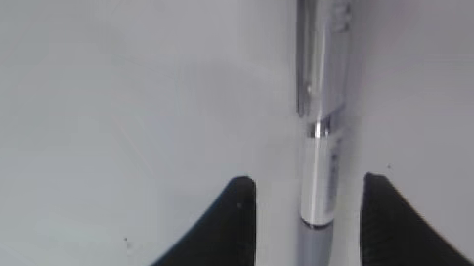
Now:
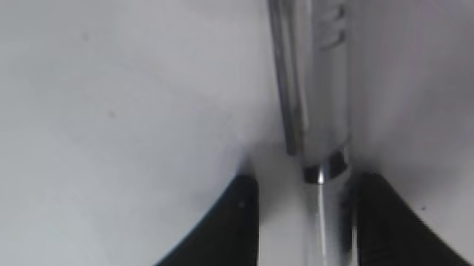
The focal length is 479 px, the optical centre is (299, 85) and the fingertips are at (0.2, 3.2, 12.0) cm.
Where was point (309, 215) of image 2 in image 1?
[306, 166]
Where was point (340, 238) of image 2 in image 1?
[328, 185]
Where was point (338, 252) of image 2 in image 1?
[325, 197]
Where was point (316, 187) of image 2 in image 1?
[314, 141]
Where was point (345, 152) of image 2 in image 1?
[338, 116]
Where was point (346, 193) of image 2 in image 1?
[337, 148]
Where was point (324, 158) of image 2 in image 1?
[323, 119]
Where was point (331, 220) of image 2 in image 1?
[323, 170]
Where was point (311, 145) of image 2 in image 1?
[315, 107]
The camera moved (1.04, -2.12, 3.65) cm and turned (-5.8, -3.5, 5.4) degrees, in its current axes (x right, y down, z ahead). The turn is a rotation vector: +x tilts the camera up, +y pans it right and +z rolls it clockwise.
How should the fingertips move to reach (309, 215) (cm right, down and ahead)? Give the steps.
Same point in image 1: (306, 166)
Lens distortion: small
Corrected for the turn = (306, 166) rotated by (5.8, 3.5, -5.4) degrees = (340, 115)
Shift in y = 115 - 215 = -100 px
Pixels from centre = 115 - 85 = 30 px
Depth = (focal length * move down - pixels from centre * move ahead) / shift = (479 * (-2.12) - 30 * 3.65) / (-100) = (-1015.48 - 109.5) / (-100) = -1124.98 / (-100) = 11.2 cm
Right of the camera = (x - centre x) * depth / focal length = (309 - 299) * 11.2 / 479 = 0.2 cm
Down from the camera = (y - centre y) * depth / focal length = (215 - 85) * 11.2 / 479 = 3.0 cm
From the fingertips = (right, down, depth) - fingertips = (0.2, 3.0, 11.2) - (0.2, 3.2, 12.0) = (0.0, -0.2, -0.8) cm
Between the fingers? yes
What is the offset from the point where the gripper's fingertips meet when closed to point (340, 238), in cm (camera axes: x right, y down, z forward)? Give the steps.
Same point in image 1: (328, 185)
Lens distortion: small
Corrected for the turn = (328, 185) rotated by (5.8, 3.5, -5.4) degrees = (364, 131)
Shift in y = 131 - 238 = -107 px
Pixels from centre = 131 - 85 = 46 px
Depth = (focal length * move down - pixels from centre * move ahead) / shift = (479 * (-2.12) - 46 * 3.65) / (-107) = (-1015.48 - 167.9) / (-107) = -1183.38 / (-107) = 11.1 cm
Right of the camera = (x - centre x) * depth / focal length = (340 - 299) * 11.1 / 479 = 1.0 cm
Down from the camera = (y - centre y) * depth / focal length = (238 - 85) * 11.1 / 479 = 3.5 cm
From the fingertips = (right, down, depth) - fingertips = (1.0, 3.5, 11.1) - (0.2, 3.2, 12.0) = (0.8, 0.3, -0.9) cm
Between the fingers? yes
